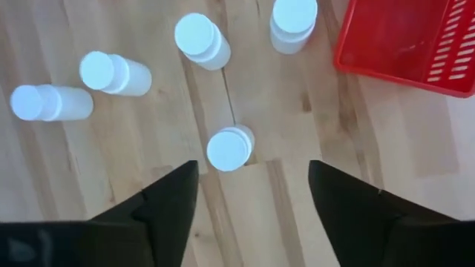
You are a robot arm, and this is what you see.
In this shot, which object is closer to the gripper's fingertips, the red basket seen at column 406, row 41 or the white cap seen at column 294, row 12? the white cap
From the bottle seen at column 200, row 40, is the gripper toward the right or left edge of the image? right
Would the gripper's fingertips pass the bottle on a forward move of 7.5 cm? no
